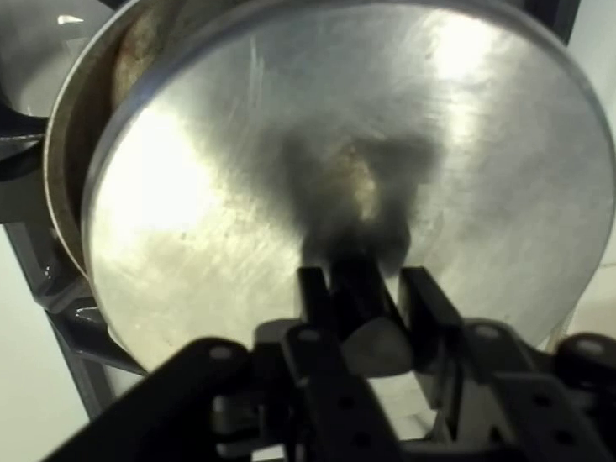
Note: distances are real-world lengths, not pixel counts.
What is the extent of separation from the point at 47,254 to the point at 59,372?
103 mm

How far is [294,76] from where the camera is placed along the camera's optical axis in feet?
0.460

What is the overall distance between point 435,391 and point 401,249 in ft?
0.143

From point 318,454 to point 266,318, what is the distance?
0.093 metres

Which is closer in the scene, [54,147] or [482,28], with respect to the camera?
[482,28]

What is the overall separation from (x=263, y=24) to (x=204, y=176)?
0.131 feet

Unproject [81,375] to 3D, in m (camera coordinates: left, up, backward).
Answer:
(0.135, -0.086, -0.356)

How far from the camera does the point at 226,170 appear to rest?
0.152 meters

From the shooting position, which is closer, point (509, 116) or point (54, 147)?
point (509, 116)

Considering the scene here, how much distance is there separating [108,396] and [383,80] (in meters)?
0.314

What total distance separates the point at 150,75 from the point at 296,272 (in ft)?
0.213

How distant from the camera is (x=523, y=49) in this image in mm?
146

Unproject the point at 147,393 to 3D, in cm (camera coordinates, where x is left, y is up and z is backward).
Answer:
(2.8, -2.8, -10.6)

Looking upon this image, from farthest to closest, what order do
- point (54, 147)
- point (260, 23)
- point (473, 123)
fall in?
point (54, 147), point (473, 123), point (260, 23)

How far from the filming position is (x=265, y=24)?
0.438 ft

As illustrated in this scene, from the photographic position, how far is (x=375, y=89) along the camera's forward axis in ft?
0.474

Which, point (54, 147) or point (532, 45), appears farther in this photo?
point (54, 147)

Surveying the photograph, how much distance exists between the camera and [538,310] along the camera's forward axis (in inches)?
7.71

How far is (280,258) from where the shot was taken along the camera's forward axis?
6.64 inches

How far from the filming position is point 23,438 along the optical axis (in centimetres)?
40.1

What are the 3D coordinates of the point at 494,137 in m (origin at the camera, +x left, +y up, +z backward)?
(-0.046, 0.023, -0.158)

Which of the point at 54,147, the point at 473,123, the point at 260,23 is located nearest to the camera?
the point at 260,23

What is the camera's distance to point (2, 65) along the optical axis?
25.6cm
